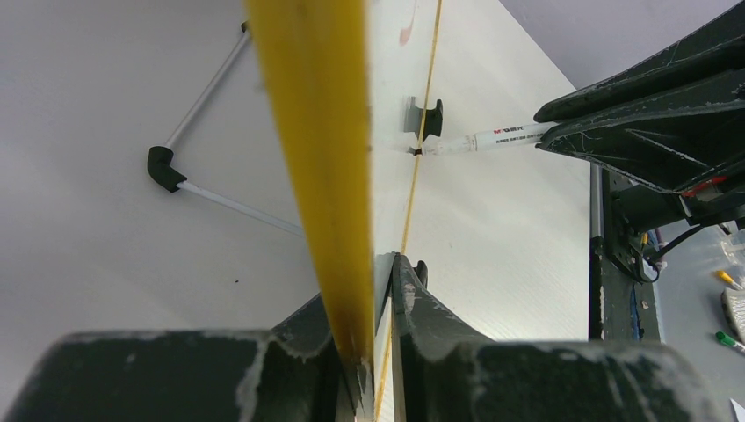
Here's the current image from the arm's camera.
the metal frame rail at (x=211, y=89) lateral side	left
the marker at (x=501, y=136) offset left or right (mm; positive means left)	-67
